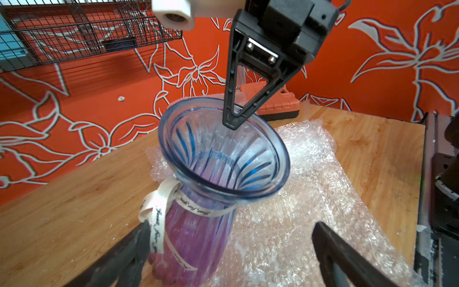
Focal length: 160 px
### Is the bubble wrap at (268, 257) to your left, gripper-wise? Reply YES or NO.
NO

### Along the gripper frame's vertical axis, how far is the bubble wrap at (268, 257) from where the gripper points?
16.5 centimeters down

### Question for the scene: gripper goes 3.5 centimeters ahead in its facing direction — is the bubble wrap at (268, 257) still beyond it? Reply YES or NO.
YES

